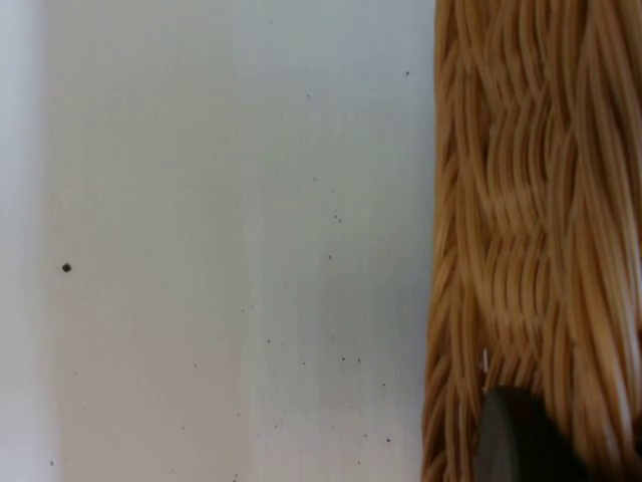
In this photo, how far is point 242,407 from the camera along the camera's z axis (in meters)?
0.193

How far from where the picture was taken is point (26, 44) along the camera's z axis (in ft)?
0.569

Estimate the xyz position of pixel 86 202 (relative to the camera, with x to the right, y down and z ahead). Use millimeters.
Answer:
(-69, -14, 180)

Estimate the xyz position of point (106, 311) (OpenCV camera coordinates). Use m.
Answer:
(-0.064, 0.017, 0.181)

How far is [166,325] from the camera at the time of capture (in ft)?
0.619

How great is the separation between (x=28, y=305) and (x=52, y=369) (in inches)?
0.74

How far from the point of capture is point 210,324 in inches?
7.54

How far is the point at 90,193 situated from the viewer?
18.0 centimetres

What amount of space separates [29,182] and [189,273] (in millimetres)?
51

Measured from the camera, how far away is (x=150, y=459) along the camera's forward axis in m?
0.184

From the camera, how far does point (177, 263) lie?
0.191 m

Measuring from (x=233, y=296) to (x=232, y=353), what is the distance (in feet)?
0.059

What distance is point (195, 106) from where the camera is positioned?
19.3cm

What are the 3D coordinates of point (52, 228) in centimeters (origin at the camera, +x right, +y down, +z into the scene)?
(-7.6, -0.7, 17.4)

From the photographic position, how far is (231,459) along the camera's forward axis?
190 millimetres

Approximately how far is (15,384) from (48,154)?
64mm

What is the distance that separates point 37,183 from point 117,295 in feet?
0.126

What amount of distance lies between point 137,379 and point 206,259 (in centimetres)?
4.1
